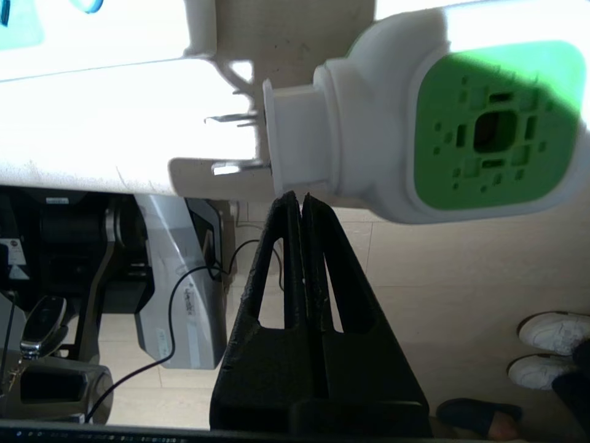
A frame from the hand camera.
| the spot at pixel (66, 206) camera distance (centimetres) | 77.2 |
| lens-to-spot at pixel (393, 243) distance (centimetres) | 107.9 |
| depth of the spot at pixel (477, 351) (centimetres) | 125.5 |
